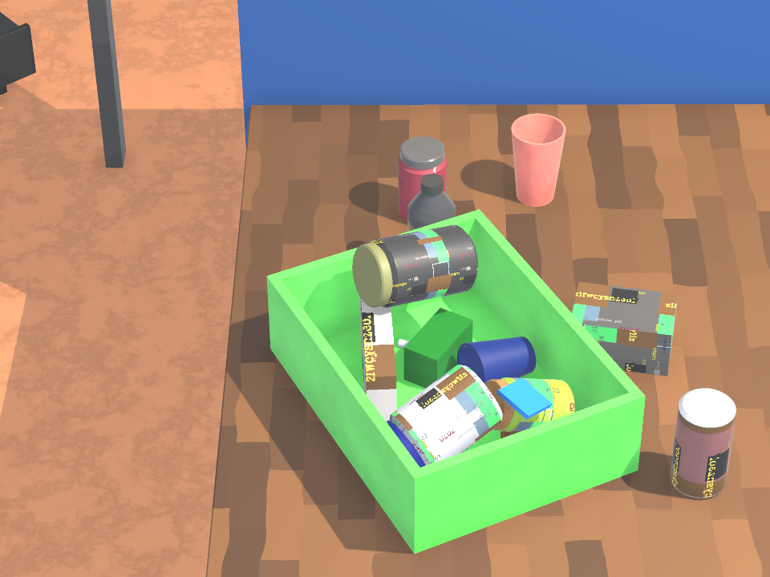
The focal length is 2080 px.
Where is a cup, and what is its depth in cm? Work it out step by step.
Location: (498, 357)
Endpoints: (461, 364), (534, 356)
Size in pixels = sqrt((534 - 461)**2 + (364 - 356)**2) = 73 px
Real size ~ 9.3 cm
Distance from the camera = focal length * real size / size in pixels = 2080 * 9.3 / 73 = 265.0 cm
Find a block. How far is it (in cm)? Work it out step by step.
Location: (435, 347)
Endpoints: (407, 381), (465, 317)
Size in pixels = sqrt((465 - 407)**2 + (381 - 317)**2) = 86 px
Real size ~ 10.8 cm
Distance from the camera = focal length * real size / size in pixels = 2080 * 10.8 / 86 = 261.2 cm
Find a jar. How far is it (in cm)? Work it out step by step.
Location: (446, 417)
Endpoints: (405, 448), (487, 387)
Size in pixels = sqrt((487 - 405)**2 + (448 - 387)**2) = 102 px
Real size ~ 11.8 cm
Distance from the camera = focal length * real size / size in pixels = 2080 * 11.8 / 102 = 240.6 cm
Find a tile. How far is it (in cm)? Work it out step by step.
Location: (524, 398)
Endpoints: (508, 384), (540, 412)
Size in pixels = sqrt((540 - 508)**2 + (412 - 384)**2) = 43 px
Real size ~ 5.1 cm
Distance from the camera = focal length * real size / size in pixels = 2080 * 5.1 / 43 = 246.7 cm
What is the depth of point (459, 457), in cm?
233.3
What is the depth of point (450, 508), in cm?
236.5
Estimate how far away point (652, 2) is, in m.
2.967
